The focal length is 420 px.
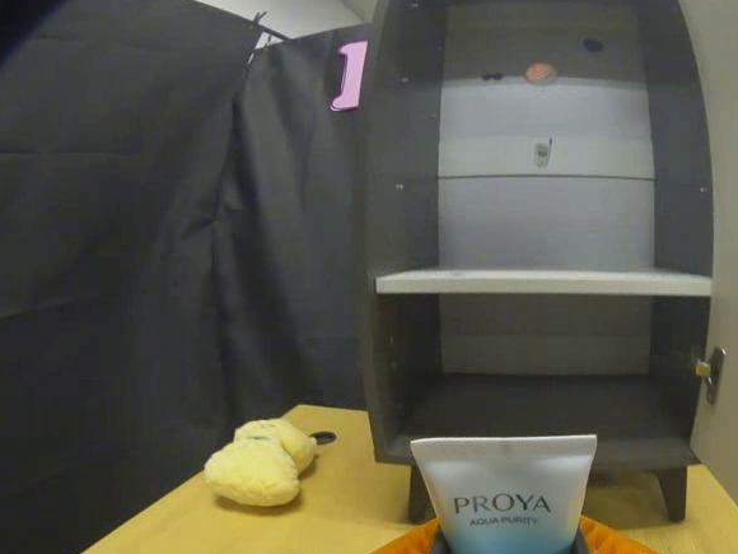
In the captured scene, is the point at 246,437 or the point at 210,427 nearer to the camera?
the point at 246,437

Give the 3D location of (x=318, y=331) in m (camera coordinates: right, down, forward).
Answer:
(-0.123, 0.143, 0.990)

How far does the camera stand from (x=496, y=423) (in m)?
0.421

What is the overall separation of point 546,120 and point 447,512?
0.664m

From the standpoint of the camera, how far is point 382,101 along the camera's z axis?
420mm

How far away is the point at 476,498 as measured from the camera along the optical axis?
0.096 metres

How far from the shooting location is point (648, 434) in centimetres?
32.3

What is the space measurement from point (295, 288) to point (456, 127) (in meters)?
0.573

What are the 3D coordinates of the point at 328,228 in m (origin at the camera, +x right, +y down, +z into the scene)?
(-0.104, -0.136, 1.031)

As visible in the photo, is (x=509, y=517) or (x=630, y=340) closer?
(x=509, y=517)

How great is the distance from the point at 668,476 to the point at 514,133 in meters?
0.605

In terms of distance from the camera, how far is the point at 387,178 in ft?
1.469

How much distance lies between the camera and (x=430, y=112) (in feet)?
1.961

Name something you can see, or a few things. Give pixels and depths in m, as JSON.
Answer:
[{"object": "fuzzy yellow plush toy", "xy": [260, 464], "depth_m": 0.468}, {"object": "tube", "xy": [507, 535], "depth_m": 0.091}, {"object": "small metal hinge", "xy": [709, 372], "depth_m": 0.270}, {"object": "dark matt laminate cabinet", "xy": [538, 196], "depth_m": 0.593}]

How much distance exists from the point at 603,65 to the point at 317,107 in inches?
31.49

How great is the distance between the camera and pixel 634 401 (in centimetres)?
40.8

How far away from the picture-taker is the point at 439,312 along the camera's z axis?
0.612 m

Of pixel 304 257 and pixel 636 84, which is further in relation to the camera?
pixel 304 257
